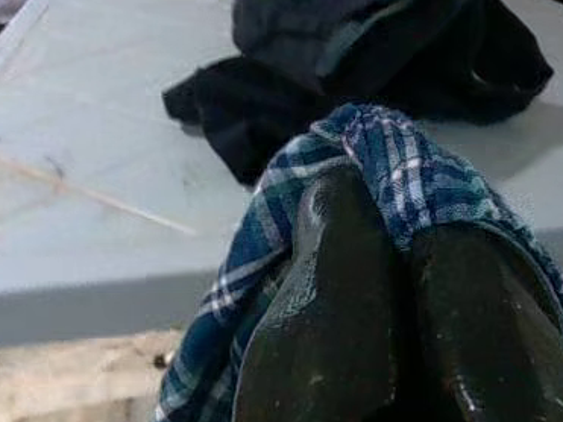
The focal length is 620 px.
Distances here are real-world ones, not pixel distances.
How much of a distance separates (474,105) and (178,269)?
29.2 centimetres

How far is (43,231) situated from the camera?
0.39m

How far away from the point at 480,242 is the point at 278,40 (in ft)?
1.21

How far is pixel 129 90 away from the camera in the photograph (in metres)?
0.58

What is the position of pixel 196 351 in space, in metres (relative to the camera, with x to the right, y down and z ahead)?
(-0.016, 0.027, 0.123)

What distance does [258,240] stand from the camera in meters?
0.12

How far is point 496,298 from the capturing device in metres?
0.06

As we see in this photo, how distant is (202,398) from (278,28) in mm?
332

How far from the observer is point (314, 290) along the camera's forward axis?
0.216ft

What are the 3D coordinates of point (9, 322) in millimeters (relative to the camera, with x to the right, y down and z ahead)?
(-149, 61, 362)

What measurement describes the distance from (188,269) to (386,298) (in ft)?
1.00

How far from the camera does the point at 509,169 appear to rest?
45.1 cm

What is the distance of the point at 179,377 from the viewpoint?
12.5cm

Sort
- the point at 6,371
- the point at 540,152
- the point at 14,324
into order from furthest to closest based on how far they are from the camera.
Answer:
the point at 6,371 > the point at 540,152 > the point at 14,324

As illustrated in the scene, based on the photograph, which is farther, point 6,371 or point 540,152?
point 6,371

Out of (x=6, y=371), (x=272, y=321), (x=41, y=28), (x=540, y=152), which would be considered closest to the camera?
(x=272, y=321)

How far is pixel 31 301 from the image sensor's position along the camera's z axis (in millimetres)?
356

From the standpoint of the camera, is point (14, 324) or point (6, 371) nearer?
point (14, 324)

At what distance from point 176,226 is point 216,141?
7.3 centimetres

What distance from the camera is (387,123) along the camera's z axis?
0.09 m

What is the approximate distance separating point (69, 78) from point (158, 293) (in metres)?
0.33

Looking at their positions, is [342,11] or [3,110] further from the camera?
[3,110]

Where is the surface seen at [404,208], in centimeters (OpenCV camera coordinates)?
(1.5, 0.0, 7.5)
